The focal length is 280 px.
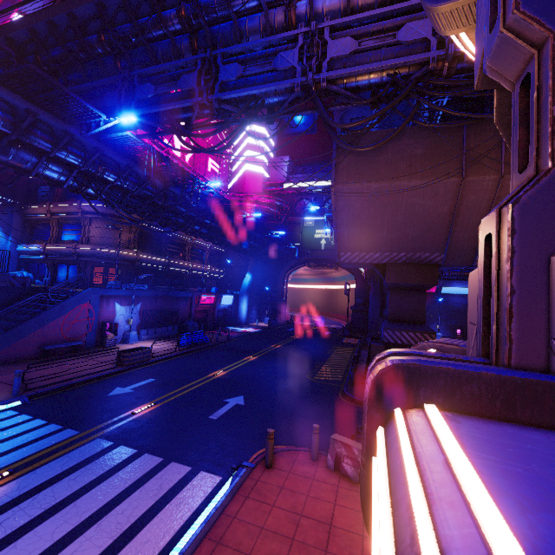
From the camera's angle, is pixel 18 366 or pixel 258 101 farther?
pixel 18 366

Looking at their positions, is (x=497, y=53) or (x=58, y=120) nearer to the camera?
(x=497, y=53)

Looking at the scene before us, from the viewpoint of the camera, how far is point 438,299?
41.5m

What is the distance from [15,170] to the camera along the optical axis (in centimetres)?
1408

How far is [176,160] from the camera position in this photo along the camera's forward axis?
3431 cm

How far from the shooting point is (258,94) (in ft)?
42.3

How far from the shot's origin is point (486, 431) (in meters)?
1.10

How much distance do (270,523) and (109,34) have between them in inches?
816

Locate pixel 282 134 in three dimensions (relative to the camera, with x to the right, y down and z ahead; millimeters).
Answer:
(1045, -31261, 60812)

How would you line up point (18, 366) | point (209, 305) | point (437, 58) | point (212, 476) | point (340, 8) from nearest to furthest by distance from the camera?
point (212, 476), point (437, 58), point (340, 8), point (18, 366), point (209, 305)

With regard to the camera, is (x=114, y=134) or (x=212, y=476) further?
(x=114, y=134)

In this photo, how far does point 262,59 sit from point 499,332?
15.4 m

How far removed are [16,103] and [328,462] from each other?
17.7 metres

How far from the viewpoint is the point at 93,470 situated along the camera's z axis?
7.93 metres

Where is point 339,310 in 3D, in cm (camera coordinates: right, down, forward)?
(1533, 804, 6862)

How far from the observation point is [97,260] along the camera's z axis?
29.3 m

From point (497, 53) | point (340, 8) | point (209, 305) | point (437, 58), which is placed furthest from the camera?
point (209, 305)

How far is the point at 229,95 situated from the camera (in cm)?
1262

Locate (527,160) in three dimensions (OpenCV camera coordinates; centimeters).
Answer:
(141, -66, 156)

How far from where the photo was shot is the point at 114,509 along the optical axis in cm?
662

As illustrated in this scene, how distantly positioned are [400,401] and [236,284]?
48836 millimetres

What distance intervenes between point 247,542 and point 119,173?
58.8 ft

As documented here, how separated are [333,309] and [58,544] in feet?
226
